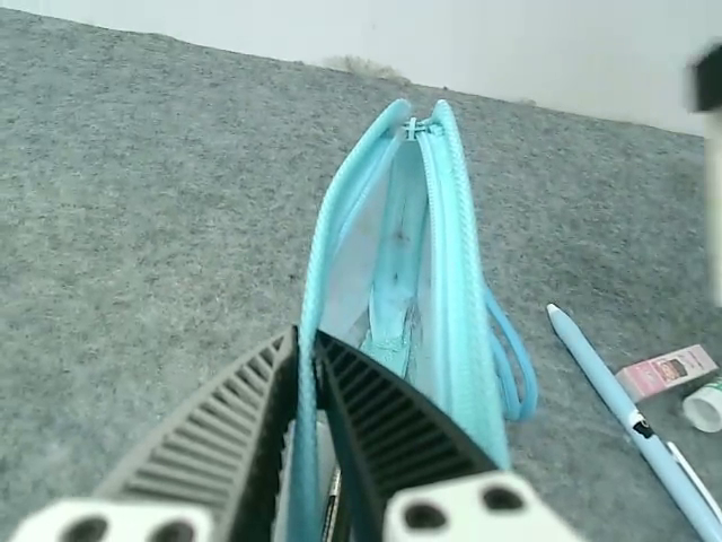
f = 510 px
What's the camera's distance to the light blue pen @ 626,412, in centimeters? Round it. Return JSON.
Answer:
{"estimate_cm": 33}
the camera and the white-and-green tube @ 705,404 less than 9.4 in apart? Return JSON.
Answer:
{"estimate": false}
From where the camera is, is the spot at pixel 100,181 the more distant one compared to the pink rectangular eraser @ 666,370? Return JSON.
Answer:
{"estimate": true}
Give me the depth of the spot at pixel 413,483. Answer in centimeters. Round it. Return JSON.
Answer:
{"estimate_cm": 8}
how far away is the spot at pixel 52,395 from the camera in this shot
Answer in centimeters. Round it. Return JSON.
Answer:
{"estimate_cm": 30}
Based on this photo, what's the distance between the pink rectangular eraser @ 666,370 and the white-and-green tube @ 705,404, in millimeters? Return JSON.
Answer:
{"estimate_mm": 33}
